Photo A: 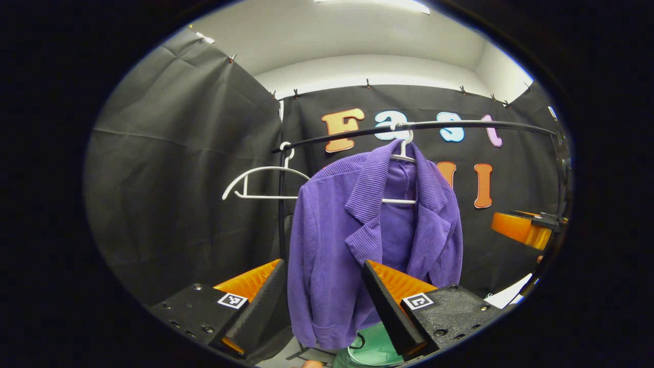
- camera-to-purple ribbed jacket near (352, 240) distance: 9.4 in
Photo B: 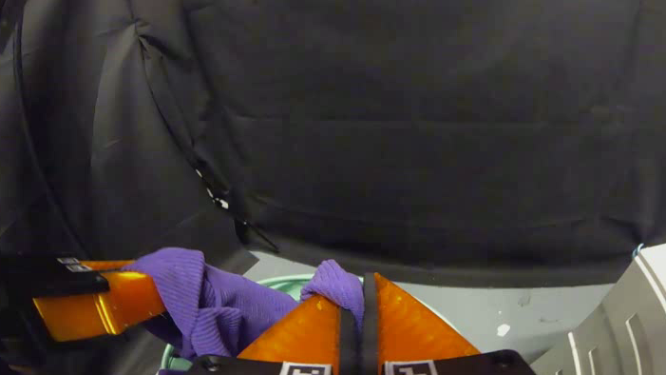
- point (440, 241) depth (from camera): 37.2 in
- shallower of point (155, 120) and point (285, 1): Point (285, 1)
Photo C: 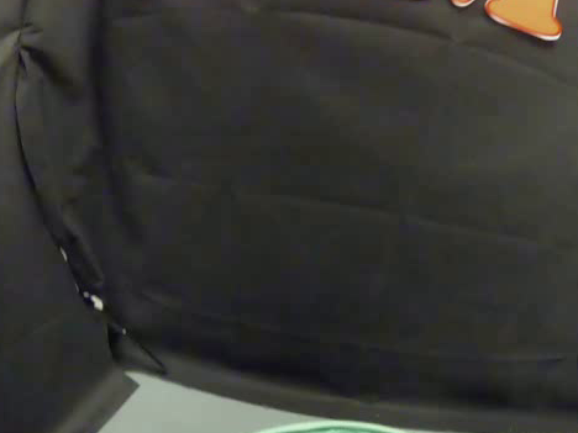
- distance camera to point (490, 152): 23.3 in
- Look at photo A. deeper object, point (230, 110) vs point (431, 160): Point (431, 160)
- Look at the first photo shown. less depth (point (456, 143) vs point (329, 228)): Point (329, 228)
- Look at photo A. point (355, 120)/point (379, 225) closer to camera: Point (379, 225)
